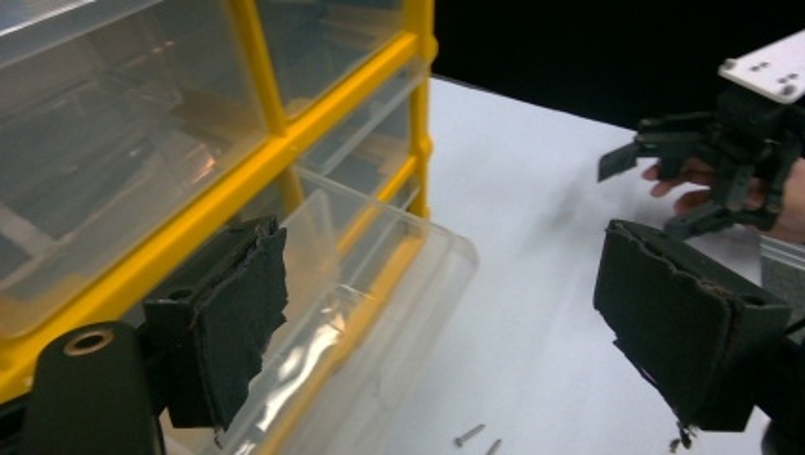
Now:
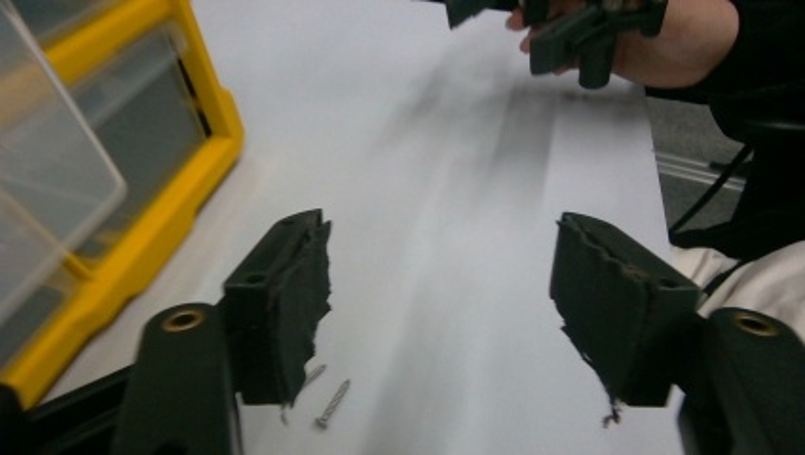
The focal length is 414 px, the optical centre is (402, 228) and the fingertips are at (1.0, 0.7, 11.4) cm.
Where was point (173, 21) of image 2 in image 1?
[416, 174]
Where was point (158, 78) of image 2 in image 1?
[390, 208]
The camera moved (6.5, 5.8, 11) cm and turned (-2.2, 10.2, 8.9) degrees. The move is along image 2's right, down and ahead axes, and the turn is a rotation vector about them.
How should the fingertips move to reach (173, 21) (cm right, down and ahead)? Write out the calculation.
In image 1: (416, 174)
Lens distortion: small
With the camera's turn undone = (416, 174) rotated by (2.2, -10.2, -8.9) degrees = (332, 161)
Disparity in x = 332 − 173 = 159 px
Pixels from centre = 332 − 402 = -70 px
Depth = (focal length × move right − pixels from centre × move ahead) / disparity = (414 × 6.5 − (-70) × 11) / 159 = (2691 − (-770)) / 159 = 3461 / 159 = 21.8 cm
Right of the camera ≈ -12.2 cm
Down from the camera ≈ -11.0 cm
Offset = (right, down, depth) − fingertips = (-12.2, -11.0, 21.8) − (1.0, 0.7, 11.4) = (-13.2, -11.7, 10.4) cm
Between the fingers? no
